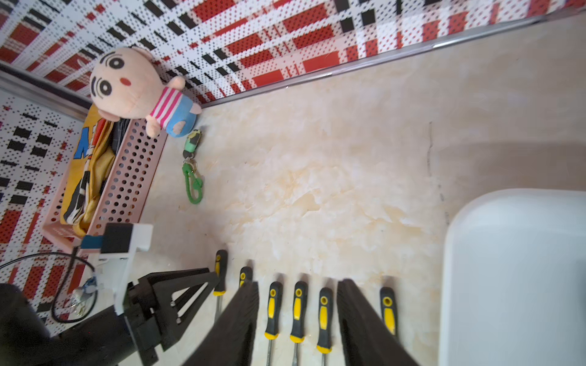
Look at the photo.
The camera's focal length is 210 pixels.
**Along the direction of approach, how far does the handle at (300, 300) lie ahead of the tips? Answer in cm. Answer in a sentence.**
Moving straight along its axis, the tool tip reaches the level of the handle at (300, 300) after 10.1 cm.

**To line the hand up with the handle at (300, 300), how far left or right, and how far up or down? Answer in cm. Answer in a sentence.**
Lining up the fingers on the handle at (300, 300) means moving them 0.6 cm right and 14.7 cm down.

